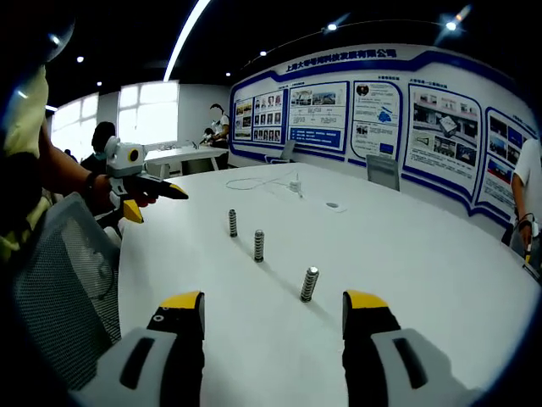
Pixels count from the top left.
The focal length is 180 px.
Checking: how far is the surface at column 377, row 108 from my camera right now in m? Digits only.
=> 1.68
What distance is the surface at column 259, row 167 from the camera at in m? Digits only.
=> 1.09
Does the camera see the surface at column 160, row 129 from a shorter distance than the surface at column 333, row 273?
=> Nope
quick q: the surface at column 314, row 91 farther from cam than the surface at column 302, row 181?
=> Yep
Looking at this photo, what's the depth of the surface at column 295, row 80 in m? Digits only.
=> 2.52
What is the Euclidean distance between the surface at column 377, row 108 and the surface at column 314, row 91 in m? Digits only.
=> 1.08
